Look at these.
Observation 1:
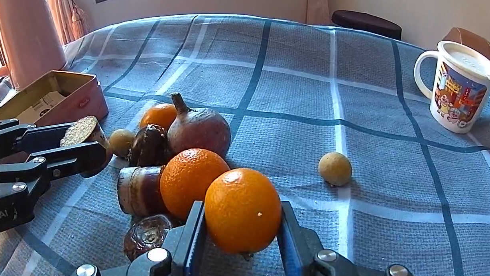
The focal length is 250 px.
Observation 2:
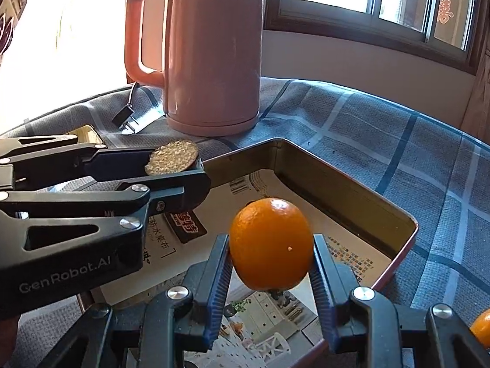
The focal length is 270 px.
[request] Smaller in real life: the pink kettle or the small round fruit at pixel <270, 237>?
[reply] small round fruit
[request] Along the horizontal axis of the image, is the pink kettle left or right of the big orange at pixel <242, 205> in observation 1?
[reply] left
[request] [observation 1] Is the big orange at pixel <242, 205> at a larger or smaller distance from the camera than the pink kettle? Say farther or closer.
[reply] closer
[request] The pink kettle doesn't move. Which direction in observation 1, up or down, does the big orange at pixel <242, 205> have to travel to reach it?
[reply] up
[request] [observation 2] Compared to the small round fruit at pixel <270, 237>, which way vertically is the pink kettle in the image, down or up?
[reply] up
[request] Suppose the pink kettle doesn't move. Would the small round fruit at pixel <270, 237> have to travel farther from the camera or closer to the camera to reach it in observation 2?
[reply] farther
